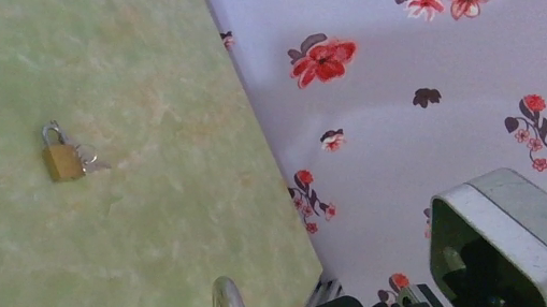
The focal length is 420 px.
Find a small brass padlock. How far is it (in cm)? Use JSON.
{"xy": [63, 162], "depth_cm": 29.5}
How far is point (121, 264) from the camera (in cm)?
31.6
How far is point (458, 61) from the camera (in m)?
0.662
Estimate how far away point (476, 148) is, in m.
0.671
